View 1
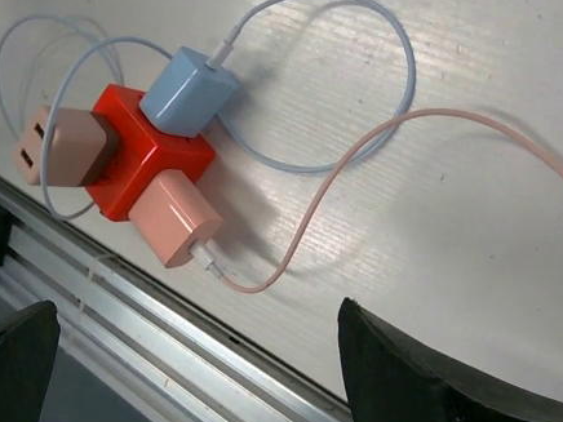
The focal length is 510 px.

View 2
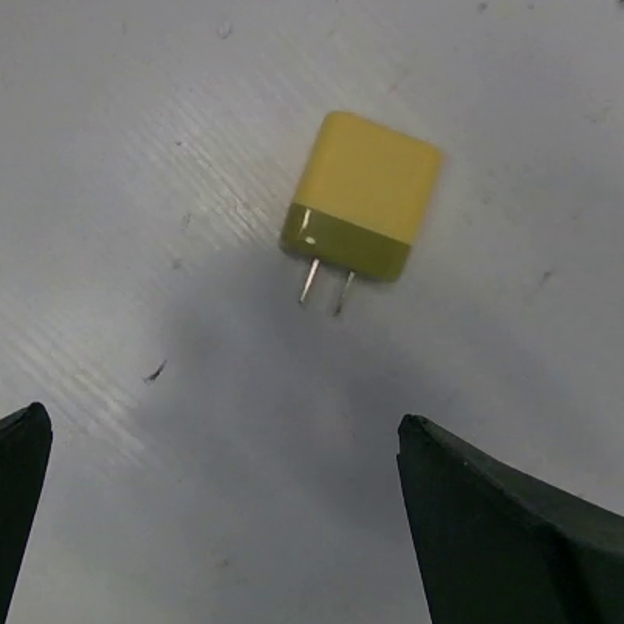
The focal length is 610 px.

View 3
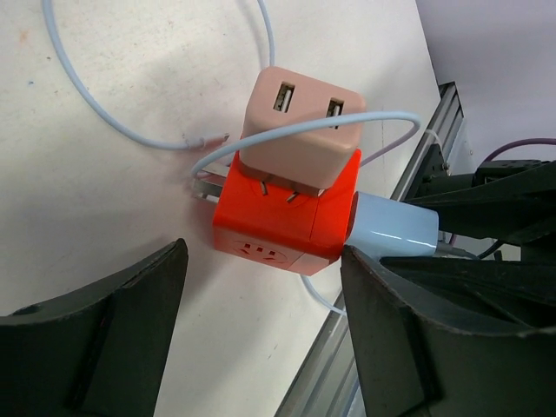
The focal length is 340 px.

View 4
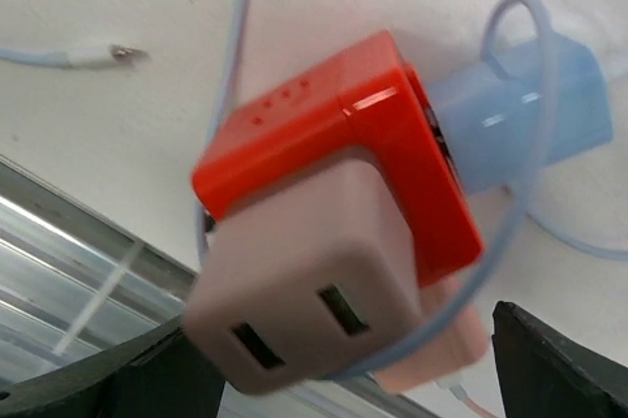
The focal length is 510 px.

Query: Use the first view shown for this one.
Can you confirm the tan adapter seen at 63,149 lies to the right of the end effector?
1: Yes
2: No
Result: 2: No
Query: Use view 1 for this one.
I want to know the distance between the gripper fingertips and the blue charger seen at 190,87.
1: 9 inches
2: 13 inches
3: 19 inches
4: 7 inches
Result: 4: 7 inches
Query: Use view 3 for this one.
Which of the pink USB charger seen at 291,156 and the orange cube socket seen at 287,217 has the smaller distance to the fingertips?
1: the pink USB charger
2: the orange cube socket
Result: 2: the orange cube socket
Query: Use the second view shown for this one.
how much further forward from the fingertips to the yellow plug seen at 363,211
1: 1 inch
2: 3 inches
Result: 2: 3 inches
